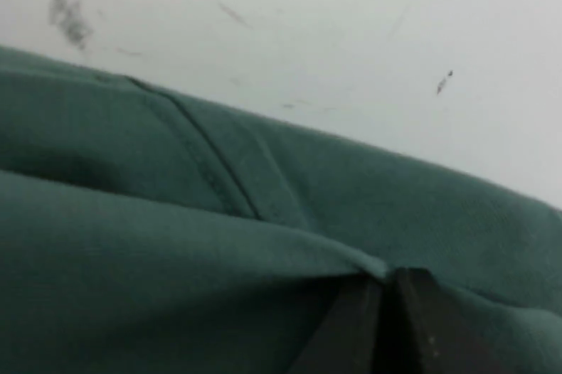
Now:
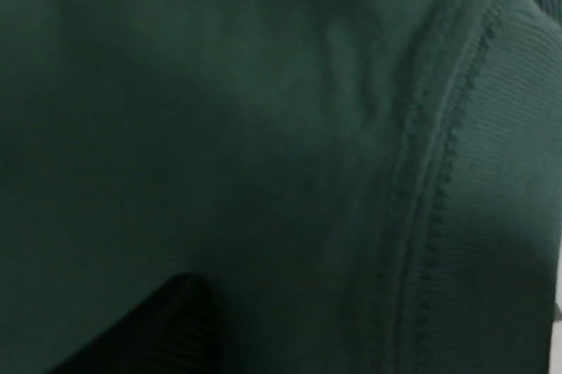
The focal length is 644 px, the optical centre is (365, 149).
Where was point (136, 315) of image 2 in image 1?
on the gripper
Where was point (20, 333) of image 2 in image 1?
out of view
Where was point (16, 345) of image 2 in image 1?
out of view
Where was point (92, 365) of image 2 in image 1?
on the gripper
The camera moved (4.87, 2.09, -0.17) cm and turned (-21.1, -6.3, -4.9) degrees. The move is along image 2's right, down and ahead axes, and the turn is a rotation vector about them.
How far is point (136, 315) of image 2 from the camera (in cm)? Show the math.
Same point in image 1: it moves with the camera, so can't triangulate
Estimated depth ≈ 9.8 cm
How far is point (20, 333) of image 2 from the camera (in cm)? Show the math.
Same point in image 1: out of view, so can't triangulate
Estimated depth ≈ 13.4 cm
